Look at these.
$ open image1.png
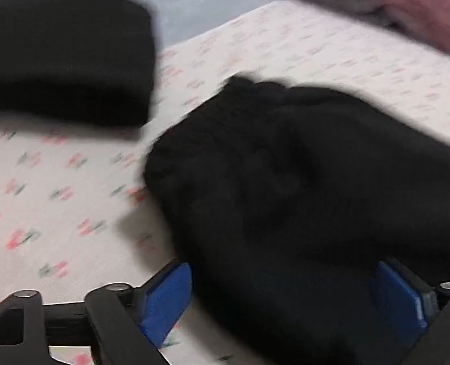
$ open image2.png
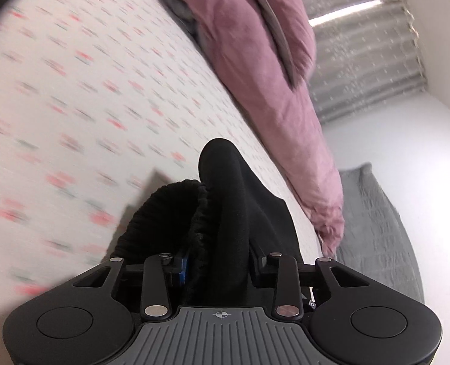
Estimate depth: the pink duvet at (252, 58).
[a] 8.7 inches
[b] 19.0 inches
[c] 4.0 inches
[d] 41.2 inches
b
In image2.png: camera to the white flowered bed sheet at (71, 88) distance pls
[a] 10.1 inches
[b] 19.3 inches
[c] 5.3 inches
c
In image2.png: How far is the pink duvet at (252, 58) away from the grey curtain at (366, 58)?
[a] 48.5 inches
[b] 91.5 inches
b
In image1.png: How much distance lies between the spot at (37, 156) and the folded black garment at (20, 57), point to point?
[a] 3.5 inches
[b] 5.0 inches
a
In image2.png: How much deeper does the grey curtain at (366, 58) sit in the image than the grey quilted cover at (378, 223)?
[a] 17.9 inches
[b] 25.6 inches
a
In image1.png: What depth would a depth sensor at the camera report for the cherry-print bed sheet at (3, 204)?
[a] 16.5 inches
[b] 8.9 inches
b
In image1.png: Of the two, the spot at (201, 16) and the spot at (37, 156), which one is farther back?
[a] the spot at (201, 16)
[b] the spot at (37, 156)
a
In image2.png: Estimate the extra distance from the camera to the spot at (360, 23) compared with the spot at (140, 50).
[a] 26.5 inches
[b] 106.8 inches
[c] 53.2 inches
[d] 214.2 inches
c
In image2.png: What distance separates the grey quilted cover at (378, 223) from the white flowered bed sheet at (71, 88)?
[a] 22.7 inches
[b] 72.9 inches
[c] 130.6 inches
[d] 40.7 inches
b
